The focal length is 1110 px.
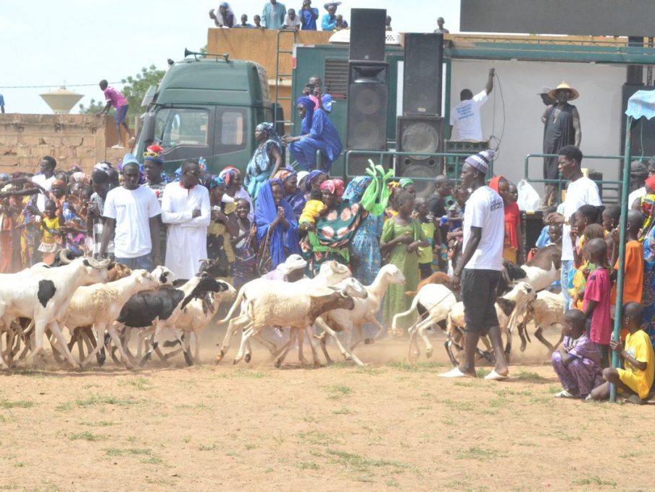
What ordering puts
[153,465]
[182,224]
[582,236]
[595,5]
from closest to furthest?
[153,465] < [582,236] < [182,224] < [595,5]

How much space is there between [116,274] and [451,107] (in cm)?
849

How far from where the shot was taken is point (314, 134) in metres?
15.1

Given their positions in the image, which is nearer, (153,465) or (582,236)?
(153,465)

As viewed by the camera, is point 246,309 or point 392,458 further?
point 246,309

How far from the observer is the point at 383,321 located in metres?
12.6

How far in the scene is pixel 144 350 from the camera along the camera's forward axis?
11536 millimetres

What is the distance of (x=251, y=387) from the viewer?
30.6 ft

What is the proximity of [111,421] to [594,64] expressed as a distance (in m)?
12.6

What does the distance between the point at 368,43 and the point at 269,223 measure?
4460 mm

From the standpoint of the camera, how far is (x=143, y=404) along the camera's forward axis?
27.7 feet

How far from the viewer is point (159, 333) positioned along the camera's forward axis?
10.7 m

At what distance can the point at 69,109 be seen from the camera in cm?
3227

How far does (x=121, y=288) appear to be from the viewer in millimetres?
10177

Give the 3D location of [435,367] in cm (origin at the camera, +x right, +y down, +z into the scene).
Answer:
(102, 115, 1055)

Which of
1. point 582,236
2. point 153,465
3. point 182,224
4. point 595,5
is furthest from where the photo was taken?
point 595,5

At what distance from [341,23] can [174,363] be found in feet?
53.2

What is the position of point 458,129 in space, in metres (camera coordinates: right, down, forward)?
(2.02, -1.79, 17.20)

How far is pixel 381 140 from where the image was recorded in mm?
15489

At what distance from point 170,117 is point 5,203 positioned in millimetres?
2699

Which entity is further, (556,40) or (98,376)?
(556,40)

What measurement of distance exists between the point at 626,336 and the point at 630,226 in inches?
34.3

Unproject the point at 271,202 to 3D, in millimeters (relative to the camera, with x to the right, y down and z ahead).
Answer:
(-616, -481, 12219)
